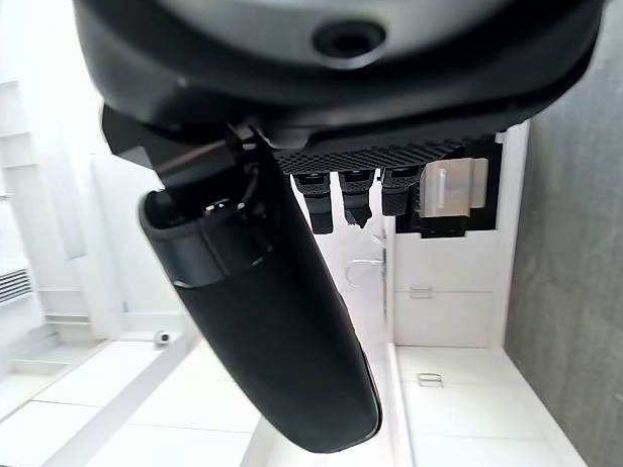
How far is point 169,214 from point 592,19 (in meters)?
0.08

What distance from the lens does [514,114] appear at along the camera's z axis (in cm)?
5.3

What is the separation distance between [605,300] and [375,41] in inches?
62.03

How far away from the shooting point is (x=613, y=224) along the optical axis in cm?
109.4

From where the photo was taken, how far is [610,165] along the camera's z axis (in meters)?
1.11

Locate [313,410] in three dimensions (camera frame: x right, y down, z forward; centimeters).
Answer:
(0.0, 4.5, 7.5)

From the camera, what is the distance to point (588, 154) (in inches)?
48.17

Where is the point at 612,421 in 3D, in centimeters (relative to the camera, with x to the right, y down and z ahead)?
(111.5, 69.5, 106.9)

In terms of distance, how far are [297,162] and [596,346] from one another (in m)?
1.63

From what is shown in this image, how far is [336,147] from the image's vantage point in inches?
2.46

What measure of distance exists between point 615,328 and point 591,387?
0.987ft

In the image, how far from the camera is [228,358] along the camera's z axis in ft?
0.22

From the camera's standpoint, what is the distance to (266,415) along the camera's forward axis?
0.08 meters

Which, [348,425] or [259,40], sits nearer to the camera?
[259,40]

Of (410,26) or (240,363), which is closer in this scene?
(410,26)

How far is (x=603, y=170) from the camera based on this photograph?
114.3 cm

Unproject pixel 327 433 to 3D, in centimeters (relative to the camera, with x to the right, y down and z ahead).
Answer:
(0.4, 5.3, 7.8)

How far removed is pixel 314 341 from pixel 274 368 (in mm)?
11

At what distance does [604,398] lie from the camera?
111.7 cm

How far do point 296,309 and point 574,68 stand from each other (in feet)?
0.21
